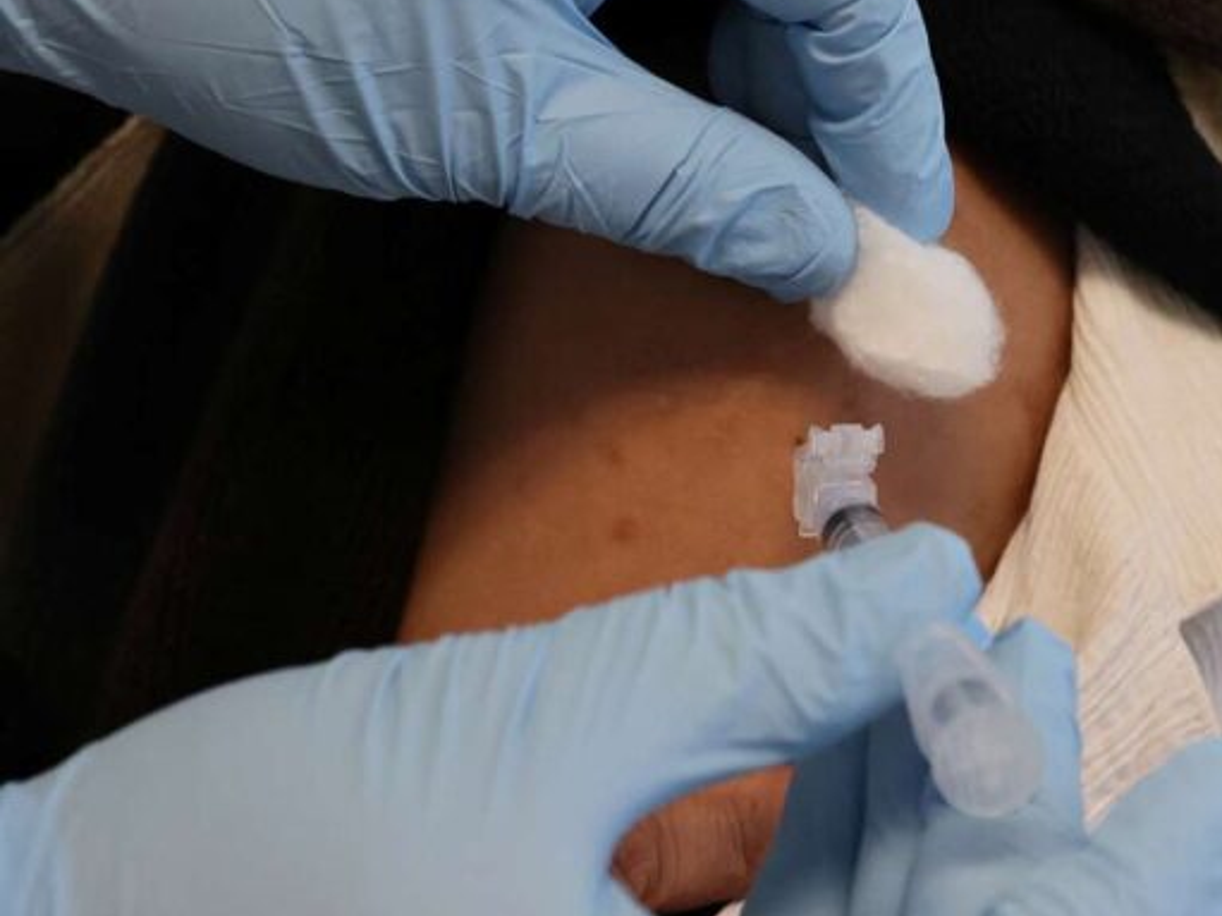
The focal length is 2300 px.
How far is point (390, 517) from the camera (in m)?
0.45
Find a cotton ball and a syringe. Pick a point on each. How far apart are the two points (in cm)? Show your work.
Cotton ball: pixel (912, 314), depth ≈ 41.4 cm
Syringe: pixel (936, 656), depth ≈ 35.8 cm
Gap across the image ≈ 5.7 cm
Depth gap = 41.4 - 35.8 = 5.6 cm
Distance = sqrt(gap across the image^2 + depth gap^2) = sqrt(5.7^2 + 5.6^2) = 8.0 cm
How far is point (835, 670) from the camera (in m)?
0.36
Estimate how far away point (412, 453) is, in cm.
45.6
